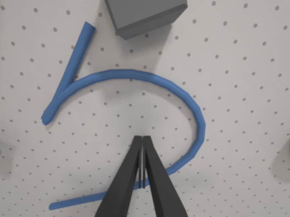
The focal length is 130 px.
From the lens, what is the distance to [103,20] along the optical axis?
0.271 feet

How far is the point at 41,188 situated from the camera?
0.139 meters

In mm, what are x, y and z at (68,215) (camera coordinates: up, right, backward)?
(-126, -90, -156)

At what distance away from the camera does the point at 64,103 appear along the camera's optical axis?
4.06 inches

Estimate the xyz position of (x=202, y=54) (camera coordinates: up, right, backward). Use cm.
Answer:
(3.6, 3.9, -9.0)

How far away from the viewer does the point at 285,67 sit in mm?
94

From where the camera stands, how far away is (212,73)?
95mm

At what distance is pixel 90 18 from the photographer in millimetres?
82

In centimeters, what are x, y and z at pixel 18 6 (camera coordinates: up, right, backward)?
(6.1, -7.6, -8.0)

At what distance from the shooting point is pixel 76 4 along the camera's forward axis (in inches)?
3.12

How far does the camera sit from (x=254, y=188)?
0.140 metres

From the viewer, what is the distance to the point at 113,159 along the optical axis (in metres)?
0.125
